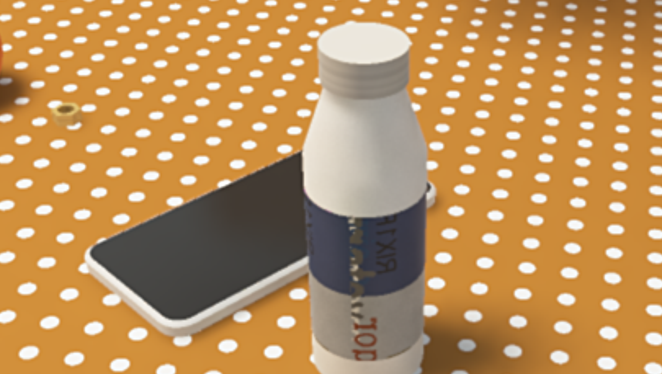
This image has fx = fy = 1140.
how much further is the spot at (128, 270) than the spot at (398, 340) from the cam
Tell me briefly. It's 0.065 m farther away.
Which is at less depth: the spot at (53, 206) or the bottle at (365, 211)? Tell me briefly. The bottle at (365, 211), it seems.
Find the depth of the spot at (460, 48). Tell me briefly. 0.670 m or so.
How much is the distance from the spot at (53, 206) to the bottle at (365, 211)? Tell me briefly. Straight line: 0.209 m.
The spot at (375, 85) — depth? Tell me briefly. Estimated at 0.366 m.
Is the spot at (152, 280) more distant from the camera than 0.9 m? Nope.
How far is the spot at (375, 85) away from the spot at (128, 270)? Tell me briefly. About 0.168 m.
